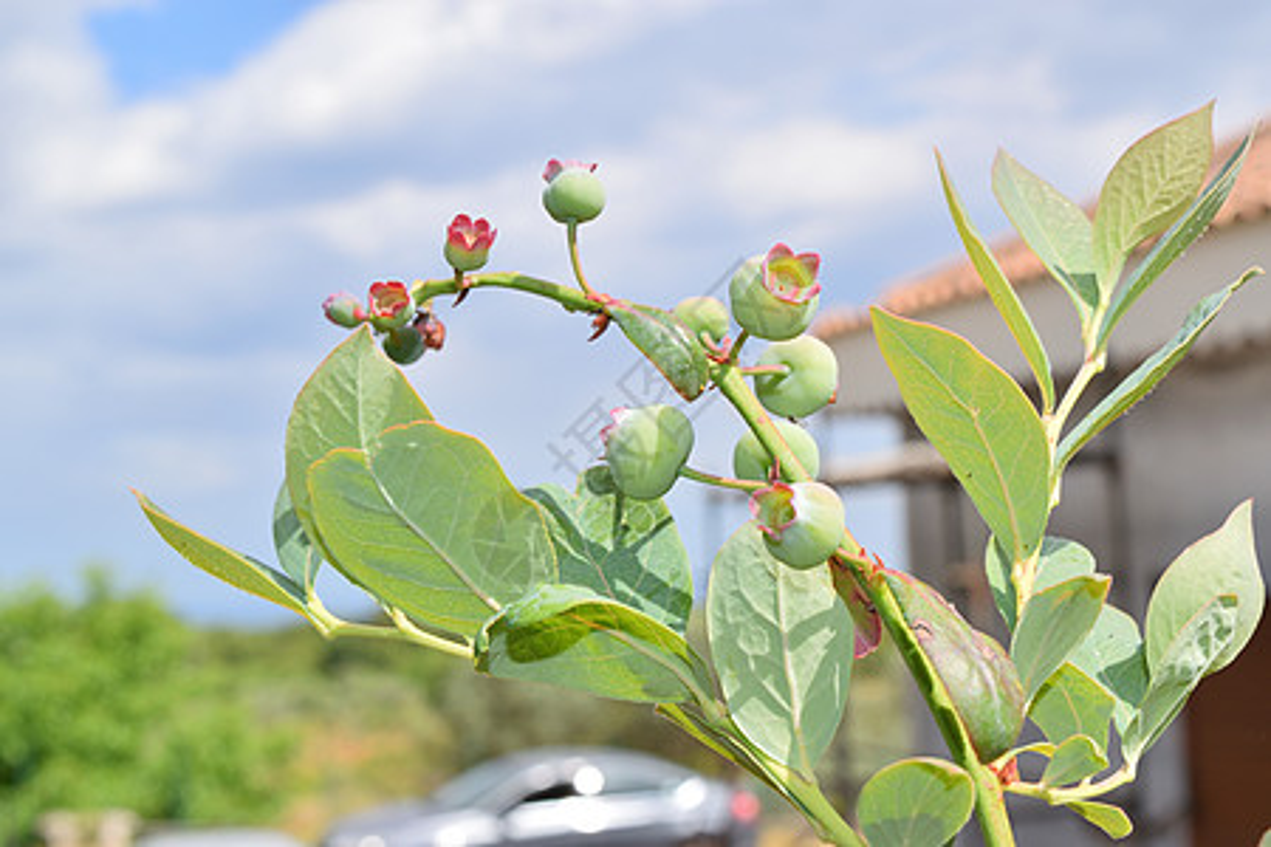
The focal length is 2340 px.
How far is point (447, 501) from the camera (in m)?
0.24
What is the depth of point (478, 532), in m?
0.24
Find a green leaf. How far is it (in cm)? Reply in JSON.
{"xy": [1001, 289], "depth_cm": 27.9}
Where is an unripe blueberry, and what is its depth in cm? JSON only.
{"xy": [775, 295], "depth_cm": 24.7}
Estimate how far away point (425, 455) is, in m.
0.24
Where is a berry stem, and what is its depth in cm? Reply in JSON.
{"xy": [506, 280], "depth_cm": 25.7}
